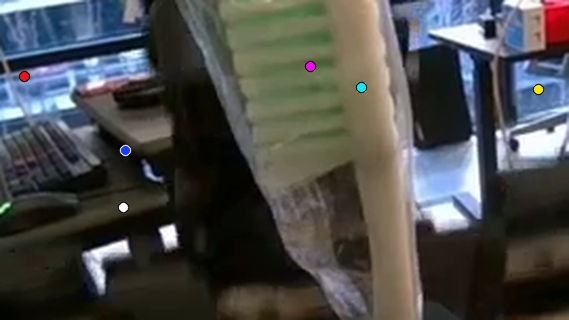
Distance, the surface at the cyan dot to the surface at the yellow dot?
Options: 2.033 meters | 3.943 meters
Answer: 3.943 meters
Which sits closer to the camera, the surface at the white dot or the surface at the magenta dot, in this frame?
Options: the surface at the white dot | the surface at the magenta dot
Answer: the surface at the magenta dot
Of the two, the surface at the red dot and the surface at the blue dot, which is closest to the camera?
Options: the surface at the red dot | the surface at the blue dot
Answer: the surface at the blue dot
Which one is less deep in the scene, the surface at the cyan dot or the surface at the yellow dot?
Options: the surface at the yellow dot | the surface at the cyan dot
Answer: the surface at the cyan dot
